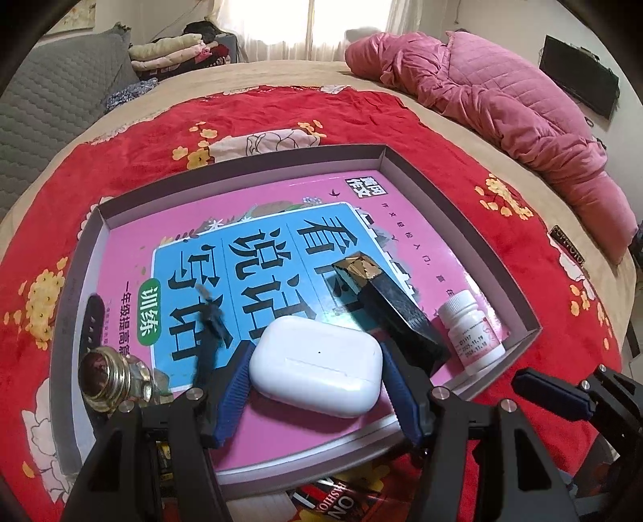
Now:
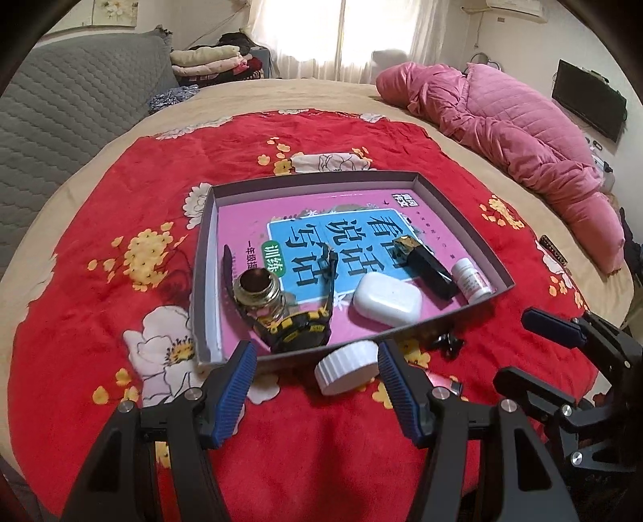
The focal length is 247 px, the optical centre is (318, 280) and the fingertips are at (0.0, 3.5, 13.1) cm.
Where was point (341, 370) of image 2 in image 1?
out of view
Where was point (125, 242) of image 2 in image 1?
[27, 288]
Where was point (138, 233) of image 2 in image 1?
[37, 276]
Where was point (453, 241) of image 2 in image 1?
[442, 250]
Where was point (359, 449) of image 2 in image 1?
out of view
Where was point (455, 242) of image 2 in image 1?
[444, 252]
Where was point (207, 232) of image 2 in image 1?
[80, 274]
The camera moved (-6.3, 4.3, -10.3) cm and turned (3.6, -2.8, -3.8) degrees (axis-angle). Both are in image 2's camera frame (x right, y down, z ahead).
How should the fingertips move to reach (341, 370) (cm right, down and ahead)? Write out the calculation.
In image 1: out of view, so can't triangulate
Depth ≈ 14.7 cm
Right of the camera ≈ 1.4 cm
Down from the camera ≈ 5.6 cm
Offset = (right, down, depth) - fingertips = (1.4, 5.6, 14.7) - (0.0, 3.5, 13.1) = (1.4, 2.1, 1.6) cm
Would closing now pinch that exact spot? no
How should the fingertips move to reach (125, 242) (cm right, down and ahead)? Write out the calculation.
In image 1: (27, 288)
Lens distortion: too large to triangulate
Depth ≈ 23.1 cm
Right of the camera ≈ -23.6 cm
Down from the camera ≈ -4.7 cm
Offset = (right, down, depth) - fingertips = (-23.6, -4.7, 23.1) - (0.0, 3.5, 13.1) = (-23.6, -8.2, 10.0) cm
Would closing now pinch that exact spot? no
